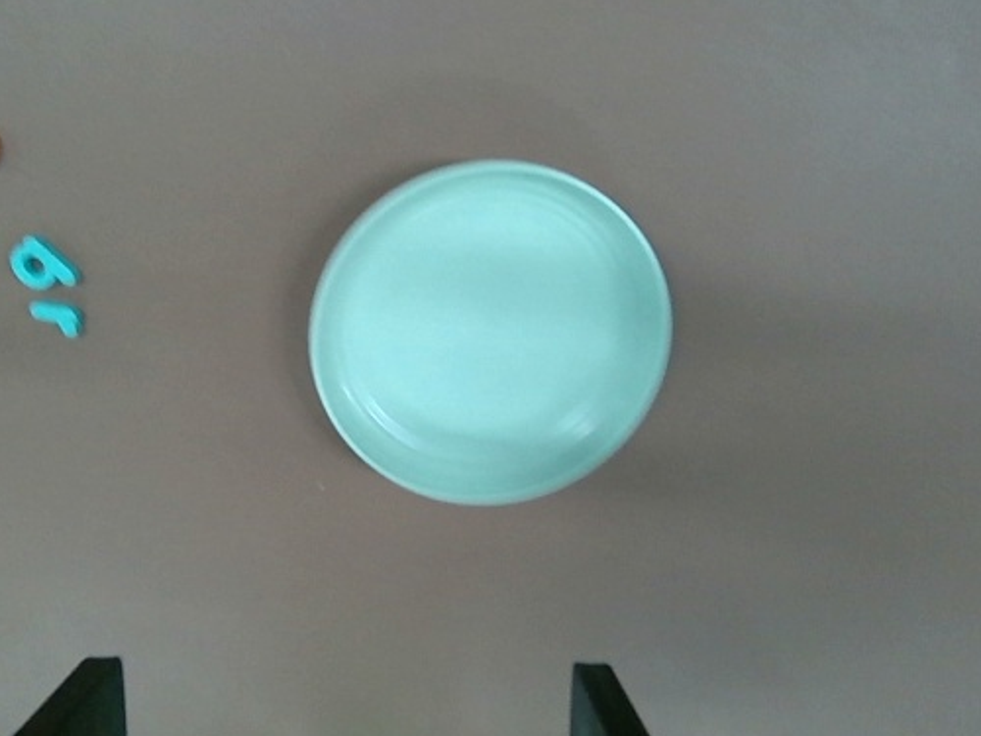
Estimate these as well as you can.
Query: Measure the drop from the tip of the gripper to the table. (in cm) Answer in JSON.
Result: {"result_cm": 29.5}
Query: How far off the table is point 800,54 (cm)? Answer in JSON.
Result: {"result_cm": 0.0}
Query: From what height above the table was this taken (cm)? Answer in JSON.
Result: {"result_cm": 42.0}
